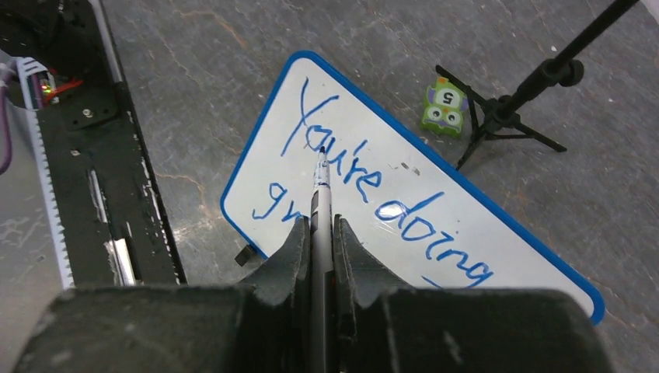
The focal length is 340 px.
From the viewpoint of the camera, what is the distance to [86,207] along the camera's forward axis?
16.00 inches

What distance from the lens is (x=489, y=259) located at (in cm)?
24.9

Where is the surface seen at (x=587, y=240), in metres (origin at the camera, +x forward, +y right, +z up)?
(0.390, 0.304, -0.062)

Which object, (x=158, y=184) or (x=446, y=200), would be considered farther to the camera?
(x=158, y=184)

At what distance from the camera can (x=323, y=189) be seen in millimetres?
162

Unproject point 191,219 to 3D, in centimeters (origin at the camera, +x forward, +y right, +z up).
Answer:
(40.4, -16.4, -3.9)

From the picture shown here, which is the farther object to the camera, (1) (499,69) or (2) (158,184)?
(1) (499,69)

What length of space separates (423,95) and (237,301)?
0.445m

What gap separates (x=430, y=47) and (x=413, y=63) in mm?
34

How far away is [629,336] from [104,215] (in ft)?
2.020

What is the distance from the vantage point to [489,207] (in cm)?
23.8

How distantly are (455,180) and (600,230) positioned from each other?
0.278 meters

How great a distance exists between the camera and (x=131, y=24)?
1.548 ft

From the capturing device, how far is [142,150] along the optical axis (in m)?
0.429

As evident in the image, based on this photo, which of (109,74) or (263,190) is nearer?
(263,190)

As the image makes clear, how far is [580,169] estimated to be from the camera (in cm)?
41.0

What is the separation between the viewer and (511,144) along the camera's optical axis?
41.9 cm

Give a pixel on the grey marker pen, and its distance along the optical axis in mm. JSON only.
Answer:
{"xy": [322, 189], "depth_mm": 161}
